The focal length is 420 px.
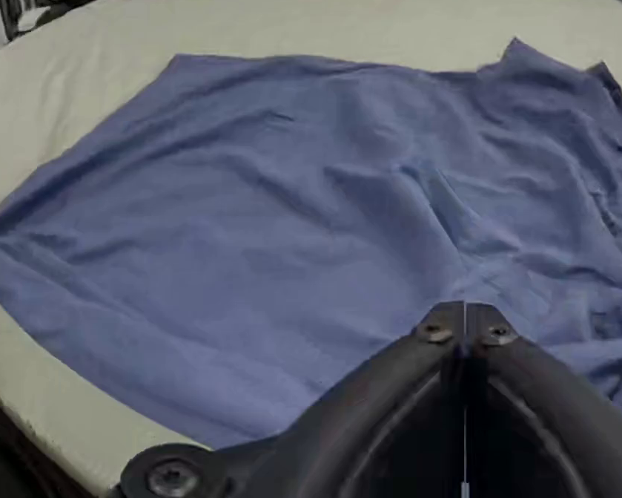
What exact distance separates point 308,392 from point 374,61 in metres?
0.441

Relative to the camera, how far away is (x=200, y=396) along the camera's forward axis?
0.245 metres

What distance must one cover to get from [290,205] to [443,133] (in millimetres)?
160

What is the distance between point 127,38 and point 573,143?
2.659 ft

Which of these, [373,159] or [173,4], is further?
[173,4]

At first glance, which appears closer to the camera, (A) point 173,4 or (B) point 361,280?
(B) point 361,280

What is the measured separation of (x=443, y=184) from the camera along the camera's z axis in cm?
31.1

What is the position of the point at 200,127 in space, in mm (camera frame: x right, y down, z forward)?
(-120, -118, 431)

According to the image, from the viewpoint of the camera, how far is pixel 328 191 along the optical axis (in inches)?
13.26

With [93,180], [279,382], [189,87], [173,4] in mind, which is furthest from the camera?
[173,4]

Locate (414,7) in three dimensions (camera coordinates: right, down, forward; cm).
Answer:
(18.0, -46.3, 70.4)

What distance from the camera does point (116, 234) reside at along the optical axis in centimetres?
34.1

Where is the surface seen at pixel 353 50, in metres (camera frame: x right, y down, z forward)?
(0.051, -0.280, 0.560)

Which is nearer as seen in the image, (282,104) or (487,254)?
(487,254)

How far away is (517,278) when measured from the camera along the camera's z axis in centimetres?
25.3

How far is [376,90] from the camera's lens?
42.3 cm

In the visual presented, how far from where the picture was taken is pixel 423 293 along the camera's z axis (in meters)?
0.264

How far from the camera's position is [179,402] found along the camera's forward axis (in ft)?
0.805

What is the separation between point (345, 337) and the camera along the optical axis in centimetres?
25.7

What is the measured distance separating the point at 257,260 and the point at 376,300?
91 mm

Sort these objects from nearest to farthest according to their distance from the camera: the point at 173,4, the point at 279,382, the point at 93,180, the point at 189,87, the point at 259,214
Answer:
the point at 279,382 → the point at 259,214 → the point at 93,180 → the point at 189,87 → the point at 173,4

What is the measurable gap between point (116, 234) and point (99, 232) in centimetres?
1.8

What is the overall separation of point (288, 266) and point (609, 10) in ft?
2.805
